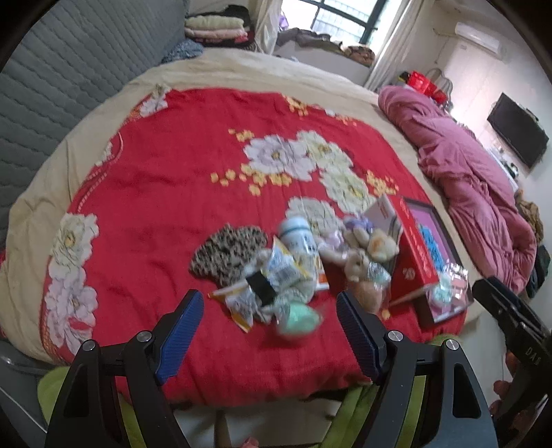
Operator: distance camera the spot at pixel <298, 234>
Robot: 288mm.
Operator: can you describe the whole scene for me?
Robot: it's a bedroom seen from above, with a red blanket with pale flowers spread over a bed and a bunch of small items and a dark red box on top. a pinkish cloth is bunched up on the right, and folded fabrics sit near a window at the far end. black gripper parts show along the bottom and right edges, with green fabric along the near side of the bed.
Operator: How far away from the viewer does point <297, 333> sit?
Robot: 215mm, roughly.
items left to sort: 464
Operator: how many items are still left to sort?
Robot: there are 464 items left to sort.
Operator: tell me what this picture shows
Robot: a gripper's view of a bed with a red floral blanket and a cluster of small items lying on it.
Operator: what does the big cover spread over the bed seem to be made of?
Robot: soft fabric
Operator: Is the spot at pixel <228, 255> further away from the camera than point <130, 160>? Reply YES or NO.
Robot: NO
